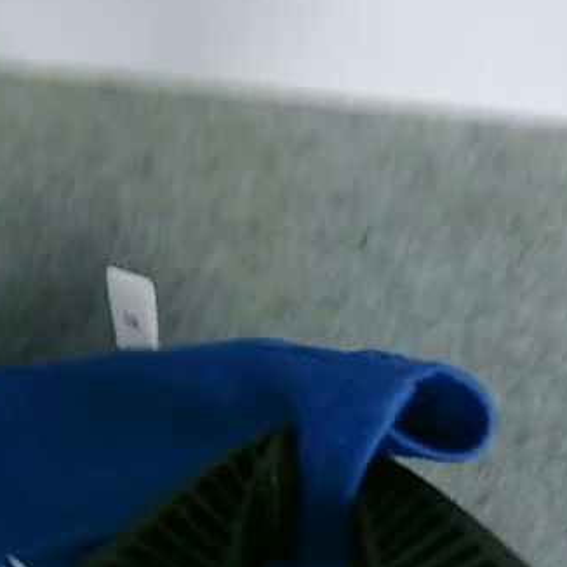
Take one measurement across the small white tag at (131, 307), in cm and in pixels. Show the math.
Real span ≈ 2.3 cm
Edge pixels: (109, 309), (156, 306)
Span in the image = √((156 - 109)² + (309 - 306)²) = 47 px
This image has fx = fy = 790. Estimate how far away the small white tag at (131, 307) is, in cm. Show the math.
Depth = focal length × real span / span in the image = 790 × 2.3 / 47 = 38.7 cm
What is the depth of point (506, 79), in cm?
42.7
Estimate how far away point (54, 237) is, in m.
0.415
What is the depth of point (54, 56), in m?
0.478
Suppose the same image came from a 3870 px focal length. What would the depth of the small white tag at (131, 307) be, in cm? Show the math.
Depth = focal length × real span / span in the image = 3870 × 2.3 / 47 = 189.4 cm
